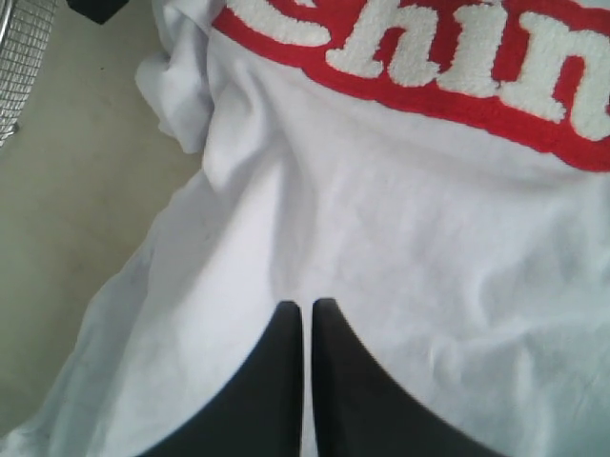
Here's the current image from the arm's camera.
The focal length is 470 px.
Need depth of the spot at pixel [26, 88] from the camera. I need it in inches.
14.3 in or so.
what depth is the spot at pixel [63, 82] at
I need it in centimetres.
Estimated at 35.0 cm.
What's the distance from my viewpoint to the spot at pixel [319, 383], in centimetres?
Approximately 8.1 cm.
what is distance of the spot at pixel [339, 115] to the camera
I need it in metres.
Estimated at 0.248 m.
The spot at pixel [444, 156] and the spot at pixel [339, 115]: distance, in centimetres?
It comes to 5.9 cm.
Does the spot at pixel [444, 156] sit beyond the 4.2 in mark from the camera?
Yes
